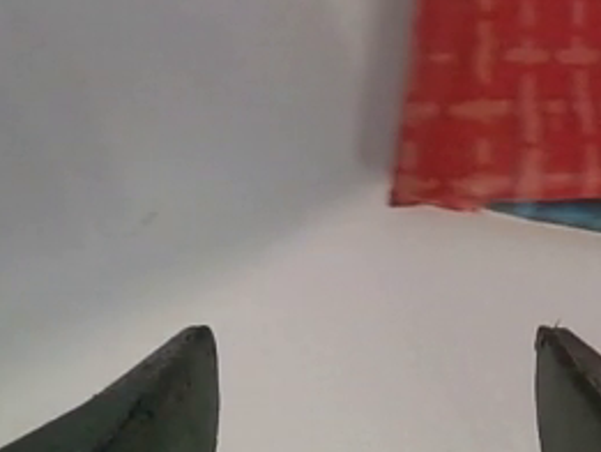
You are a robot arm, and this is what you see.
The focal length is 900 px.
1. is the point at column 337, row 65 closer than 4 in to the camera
No
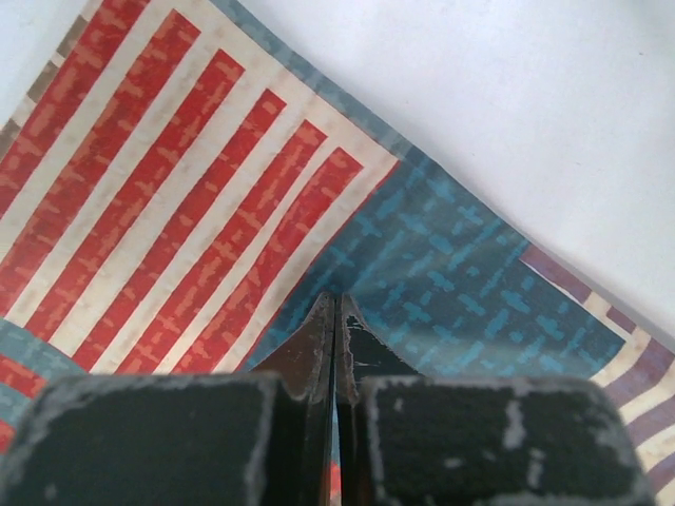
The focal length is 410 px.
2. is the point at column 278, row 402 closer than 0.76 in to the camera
No
